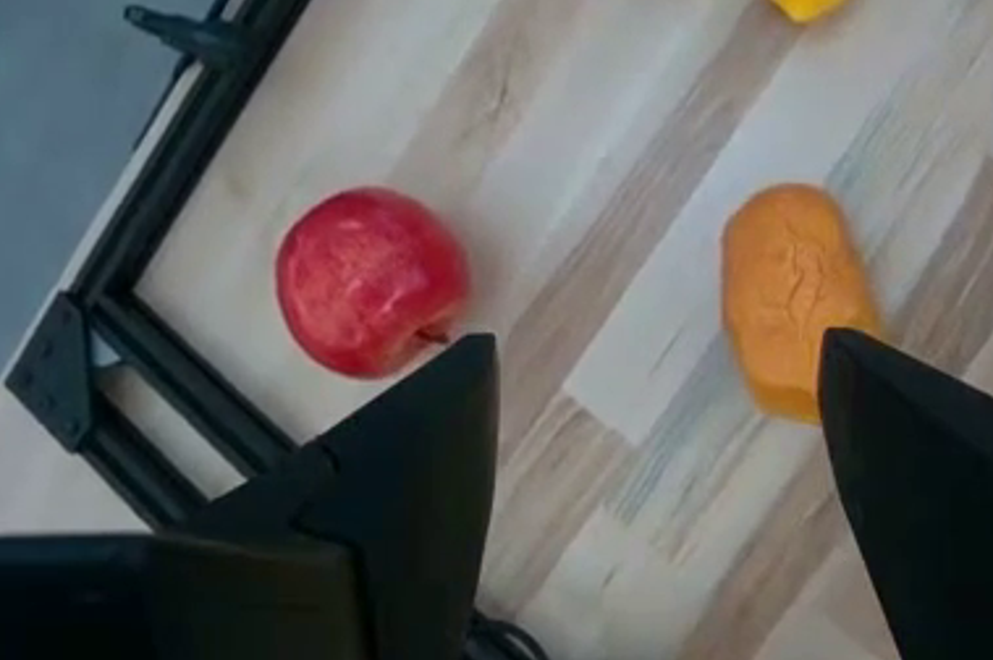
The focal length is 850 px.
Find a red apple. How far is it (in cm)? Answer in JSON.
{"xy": [370, 278], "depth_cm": 34.4}
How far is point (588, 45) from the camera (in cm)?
39.8
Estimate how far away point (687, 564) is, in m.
0.363
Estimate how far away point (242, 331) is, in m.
0.440
